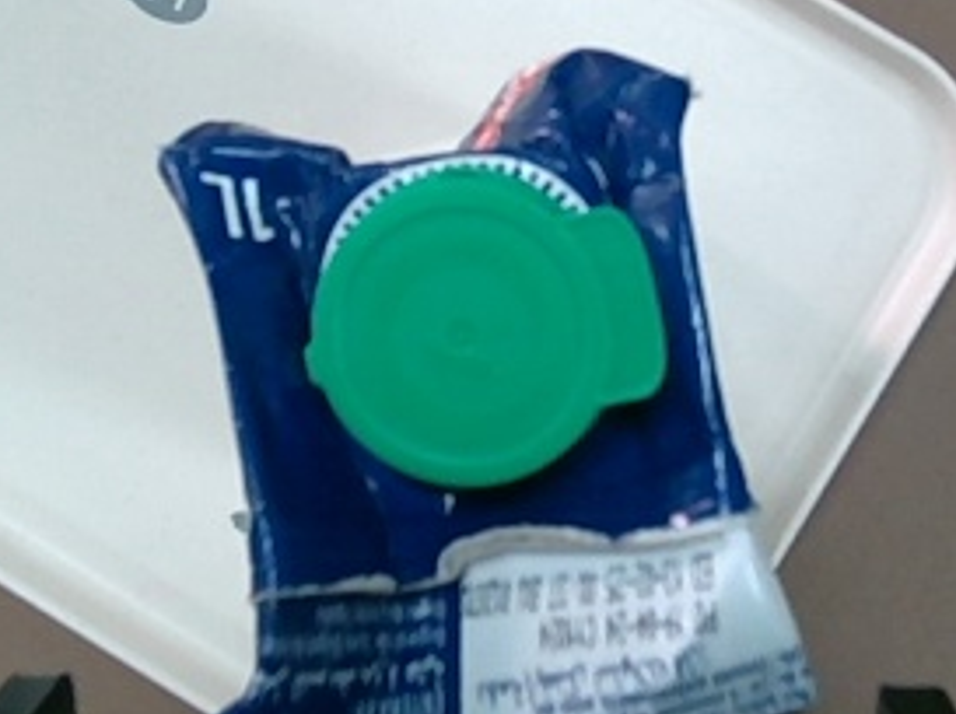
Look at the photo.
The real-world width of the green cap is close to 3.5 centimetres.
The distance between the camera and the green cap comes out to 13.3 centimetres.
